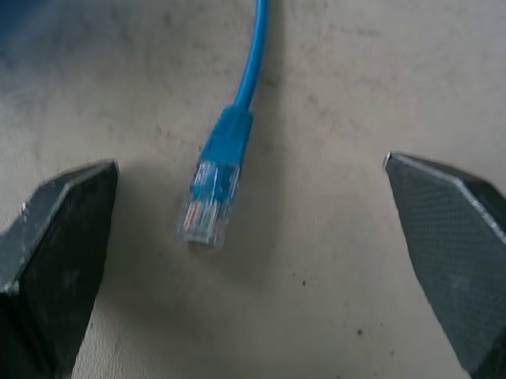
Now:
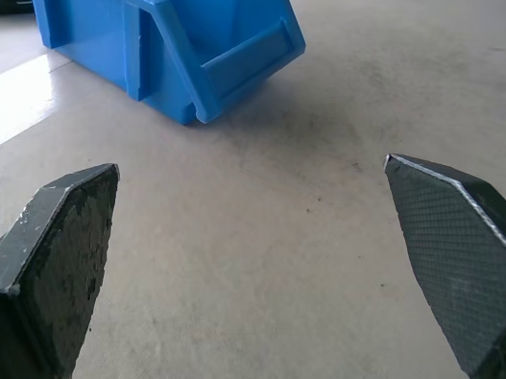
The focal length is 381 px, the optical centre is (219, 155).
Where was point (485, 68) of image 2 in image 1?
out of view
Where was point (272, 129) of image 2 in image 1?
[93, 49]
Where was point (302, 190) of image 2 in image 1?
[171, 171]
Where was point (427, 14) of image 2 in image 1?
out of view
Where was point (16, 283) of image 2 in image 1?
on the gripper
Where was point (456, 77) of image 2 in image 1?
out of view
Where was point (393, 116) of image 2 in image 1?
out of view
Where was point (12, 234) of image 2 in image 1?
on the gripper
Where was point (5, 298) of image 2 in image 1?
on the gripper
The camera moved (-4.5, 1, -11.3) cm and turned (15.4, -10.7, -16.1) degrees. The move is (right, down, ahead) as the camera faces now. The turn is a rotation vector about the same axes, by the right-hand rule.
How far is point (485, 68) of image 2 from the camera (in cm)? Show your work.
Same point in image 1: out of view, so can't triangulate
Estimated depth ≈ 34.3 cm
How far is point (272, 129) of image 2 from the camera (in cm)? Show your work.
Same point in image 1: (93, 49)
Lens distortion: small
Corrected for the turn = (93, 49) rotated by (-15.4, 10.7, 16.1) degrees = (189, 136)
Disparity in x = 189 − 272 = -83 px
Pixels from centre = 189 − 219 = -30 px
Depth = (focal length × move right − pixels from centre × move ahead) ÷ disparity = (381 × (-4.5) − (-30) × (-11.3)) ÷ (-83) = (-1714.5 − 339) ÷ (-83) = -2053.5 ÷ (-83) = 24.7 cm
